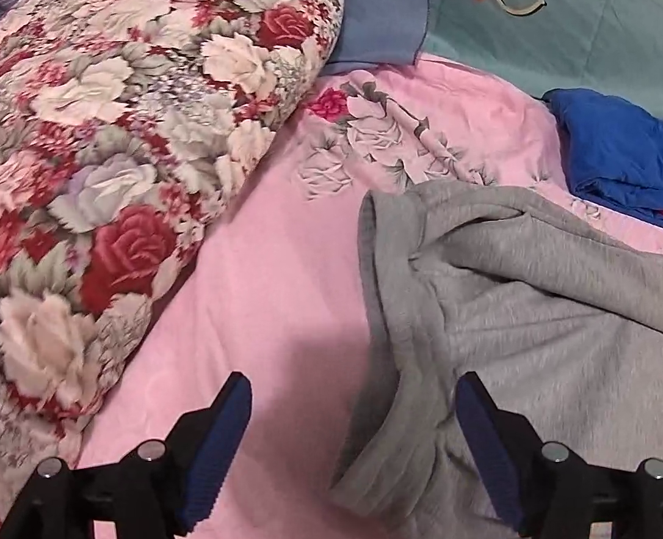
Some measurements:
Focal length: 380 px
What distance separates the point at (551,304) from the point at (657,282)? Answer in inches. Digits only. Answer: 5.5
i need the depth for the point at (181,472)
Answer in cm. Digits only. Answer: 7.0
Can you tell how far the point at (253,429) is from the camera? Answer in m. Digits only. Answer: 0.212
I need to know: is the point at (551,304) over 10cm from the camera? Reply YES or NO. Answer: YES
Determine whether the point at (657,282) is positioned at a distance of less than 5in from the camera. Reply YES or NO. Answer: NO
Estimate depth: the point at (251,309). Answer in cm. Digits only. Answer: 26.6
